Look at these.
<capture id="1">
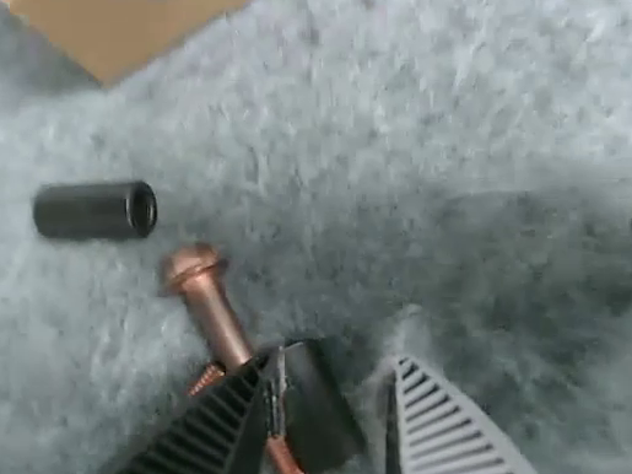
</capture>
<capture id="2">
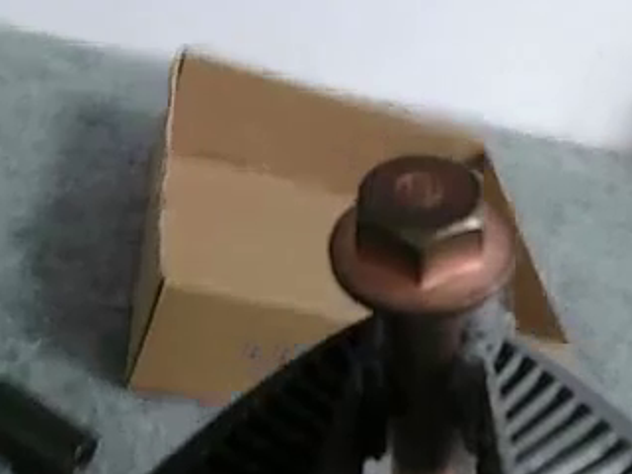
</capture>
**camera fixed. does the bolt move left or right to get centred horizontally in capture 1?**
Right.

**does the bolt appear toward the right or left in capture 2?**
Right.

